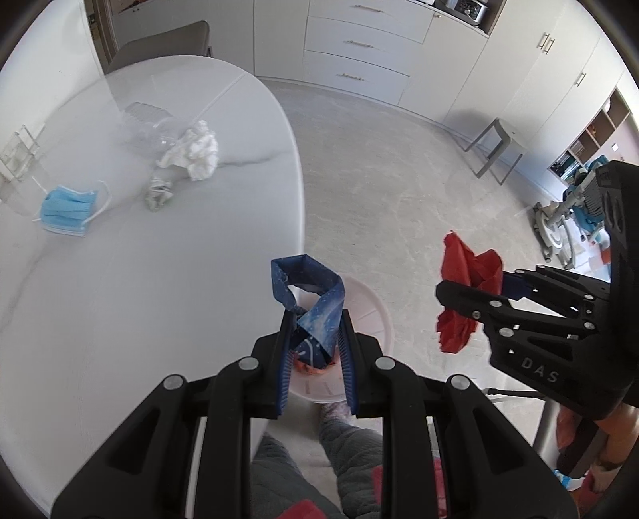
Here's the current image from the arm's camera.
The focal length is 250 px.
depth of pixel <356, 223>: 1142mm.
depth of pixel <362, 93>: 1544mm.
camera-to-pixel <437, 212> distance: 1240mm.
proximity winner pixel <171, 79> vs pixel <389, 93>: Pixel <171, 79>.
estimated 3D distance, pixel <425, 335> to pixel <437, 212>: 688mm.
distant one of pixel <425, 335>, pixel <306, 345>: Pixel <425, 335>.
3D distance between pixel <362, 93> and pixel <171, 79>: 1622mm.
